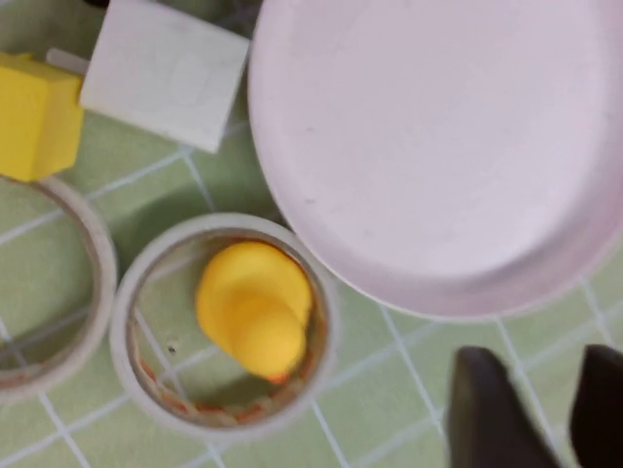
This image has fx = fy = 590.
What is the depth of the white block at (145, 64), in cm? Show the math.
True span ≈ 5.8 cm
Opposite edges: (94, 47), (235, 94)
Span in pixels = sqrt((235 - 94)^2 + (94 - 47)^2) = 149 px
Distance from the camera = focal length * true span / span in pixels = 590 * 5.8 / 149 = 23.0 cm
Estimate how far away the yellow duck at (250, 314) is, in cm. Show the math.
True span ≈ 5.0 cm
Opposite edges: (222, 348), (296, 263)
Span in pixels = sqrt((296 - 222)^2 + (348 - 263)^2) = 113 px
Distance from the camera = focal length * true span / span in pixels = 590 * 5.0 / 113 = 26.1 cm
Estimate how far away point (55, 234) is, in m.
0.253
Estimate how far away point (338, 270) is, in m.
0.270
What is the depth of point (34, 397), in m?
0.260
